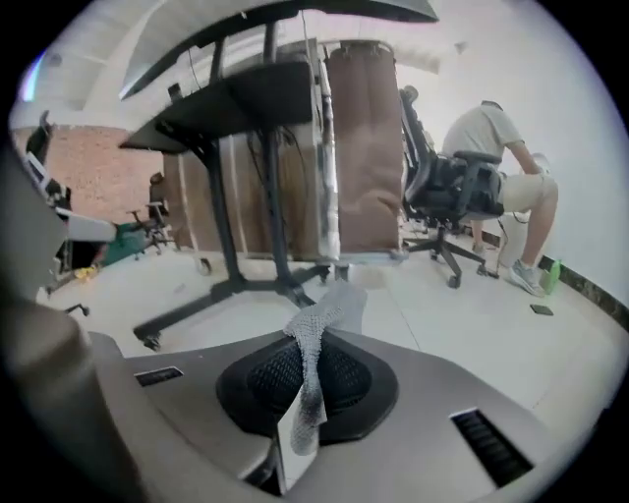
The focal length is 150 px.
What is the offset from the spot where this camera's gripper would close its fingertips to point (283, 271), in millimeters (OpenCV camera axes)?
(-101, 20, 385)

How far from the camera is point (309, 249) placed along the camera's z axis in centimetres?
55.4

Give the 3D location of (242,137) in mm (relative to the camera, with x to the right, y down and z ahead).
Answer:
(-282, -435, 455)

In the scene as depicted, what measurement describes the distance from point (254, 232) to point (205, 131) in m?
0.386

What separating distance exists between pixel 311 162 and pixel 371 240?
13.61 inches

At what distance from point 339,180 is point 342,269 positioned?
0.341 metres

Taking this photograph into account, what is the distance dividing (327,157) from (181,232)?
36.20 inches

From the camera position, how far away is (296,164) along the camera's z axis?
0.461 metres

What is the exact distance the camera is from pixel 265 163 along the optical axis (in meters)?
0.376

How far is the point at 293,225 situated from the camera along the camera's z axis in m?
0.534

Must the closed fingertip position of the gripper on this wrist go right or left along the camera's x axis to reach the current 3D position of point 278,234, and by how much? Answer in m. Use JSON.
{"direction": "left", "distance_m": 0.107}

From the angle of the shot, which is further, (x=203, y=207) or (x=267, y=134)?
(x=203, y=207)

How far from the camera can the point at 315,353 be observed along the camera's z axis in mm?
91

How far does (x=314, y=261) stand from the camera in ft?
1.855

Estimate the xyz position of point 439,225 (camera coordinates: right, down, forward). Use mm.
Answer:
(670, -133, 660)

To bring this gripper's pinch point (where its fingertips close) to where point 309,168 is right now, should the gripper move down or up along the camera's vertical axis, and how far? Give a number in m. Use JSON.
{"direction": "up", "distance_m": 0.327}

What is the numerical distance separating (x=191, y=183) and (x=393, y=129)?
890mm

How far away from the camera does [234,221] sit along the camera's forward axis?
571mm

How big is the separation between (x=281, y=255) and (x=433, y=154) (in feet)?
2.734

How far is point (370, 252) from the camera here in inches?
21.38

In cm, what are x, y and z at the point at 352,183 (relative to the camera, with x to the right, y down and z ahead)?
(12.5, -22.8, 47.3)

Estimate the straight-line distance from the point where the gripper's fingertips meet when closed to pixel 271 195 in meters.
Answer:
0.386

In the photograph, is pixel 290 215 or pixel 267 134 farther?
pixel 290 215

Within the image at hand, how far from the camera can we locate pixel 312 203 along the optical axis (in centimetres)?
49.6
